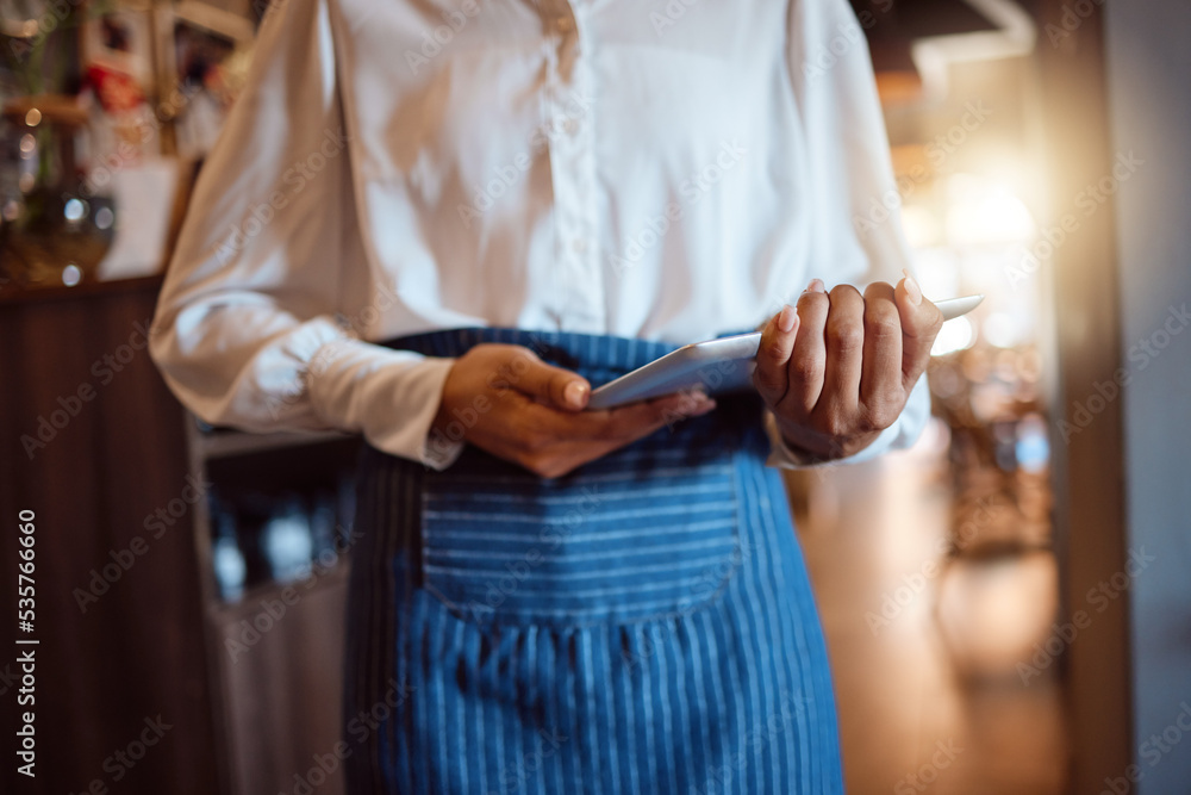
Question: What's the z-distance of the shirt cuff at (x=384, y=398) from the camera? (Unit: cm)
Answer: About 76.7 cm.

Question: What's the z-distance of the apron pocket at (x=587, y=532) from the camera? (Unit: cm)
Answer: About 76.8 cm.

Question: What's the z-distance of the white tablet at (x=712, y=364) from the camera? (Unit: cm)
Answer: About 64.6 cm.

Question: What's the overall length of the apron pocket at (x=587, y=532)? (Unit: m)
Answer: I'd say 0.204 m.

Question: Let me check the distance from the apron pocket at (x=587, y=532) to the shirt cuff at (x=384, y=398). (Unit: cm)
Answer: Estimated: 15.3 cm.

